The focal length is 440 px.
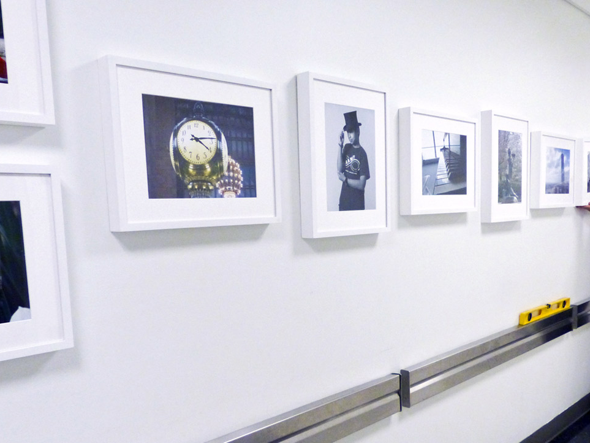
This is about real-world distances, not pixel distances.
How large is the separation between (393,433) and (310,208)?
0.92 meters

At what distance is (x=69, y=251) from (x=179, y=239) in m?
0.25

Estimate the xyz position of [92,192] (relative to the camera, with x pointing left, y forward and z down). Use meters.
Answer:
(0.45, 1.01, -0.06)

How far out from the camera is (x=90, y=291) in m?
1.01

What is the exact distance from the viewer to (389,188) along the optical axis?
5.13ft

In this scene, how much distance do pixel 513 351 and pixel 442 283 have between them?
623 millimetres

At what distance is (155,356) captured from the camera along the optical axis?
3.58ft

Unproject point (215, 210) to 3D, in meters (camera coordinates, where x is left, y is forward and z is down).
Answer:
(0.20, 1.15, -0.03)

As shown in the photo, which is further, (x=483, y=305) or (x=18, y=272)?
(x=483, y=305)

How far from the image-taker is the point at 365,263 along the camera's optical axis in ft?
5.05

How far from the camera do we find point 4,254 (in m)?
0.89

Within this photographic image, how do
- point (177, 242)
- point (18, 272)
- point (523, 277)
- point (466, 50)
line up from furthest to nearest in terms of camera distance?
point (523, 277) → point (466, 50) → point (177, 242) → point (18, 272)

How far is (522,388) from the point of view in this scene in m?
2.24

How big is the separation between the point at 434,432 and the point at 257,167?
1330mm

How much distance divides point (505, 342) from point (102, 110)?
1.93m

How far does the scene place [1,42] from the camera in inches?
34.7

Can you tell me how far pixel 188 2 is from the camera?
1.12 meters

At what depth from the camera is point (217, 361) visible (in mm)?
1192

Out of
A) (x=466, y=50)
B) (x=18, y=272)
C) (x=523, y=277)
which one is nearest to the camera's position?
(x=18, y=272)

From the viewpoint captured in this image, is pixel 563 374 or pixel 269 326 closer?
pixel 269 326

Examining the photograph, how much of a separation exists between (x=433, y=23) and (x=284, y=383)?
1.45 m

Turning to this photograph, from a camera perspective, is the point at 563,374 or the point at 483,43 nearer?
the point at 483,43

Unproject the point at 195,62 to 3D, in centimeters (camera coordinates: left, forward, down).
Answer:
(25, 114, -41)
